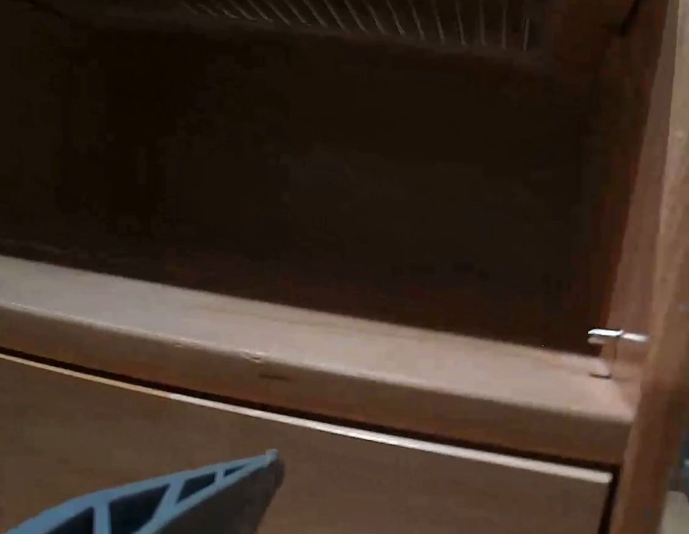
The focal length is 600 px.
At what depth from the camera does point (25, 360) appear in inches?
7.76

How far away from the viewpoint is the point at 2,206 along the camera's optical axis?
0.408 m

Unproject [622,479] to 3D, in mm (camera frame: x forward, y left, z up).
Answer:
(146, -73, -58)

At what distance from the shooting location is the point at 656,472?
142mm

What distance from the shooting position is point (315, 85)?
436mm

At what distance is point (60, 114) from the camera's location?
0.440 m

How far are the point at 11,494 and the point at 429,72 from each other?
1.118ft

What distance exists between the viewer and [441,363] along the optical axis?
177mm

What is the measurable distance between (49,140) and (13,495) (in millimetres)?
294

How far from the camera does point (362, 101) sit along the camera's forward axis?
1.405ft

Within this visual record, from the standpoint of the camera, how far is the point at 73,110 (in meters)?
0.448

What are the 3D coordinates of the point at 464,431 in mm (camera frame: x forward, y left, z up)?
(156, -30, -44)

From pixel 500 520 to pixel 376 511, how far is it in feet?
0.115

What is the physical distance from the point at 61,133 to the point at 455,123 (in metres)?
0.277

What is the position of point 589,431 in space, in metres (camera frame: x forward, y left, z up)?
(0.147, -0.063, -0.044)

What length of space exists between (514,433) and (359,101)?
32.3cm

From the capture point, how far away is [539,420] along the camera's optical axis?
15.0cm

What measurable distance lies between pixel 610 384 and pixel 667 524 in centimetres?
33.9
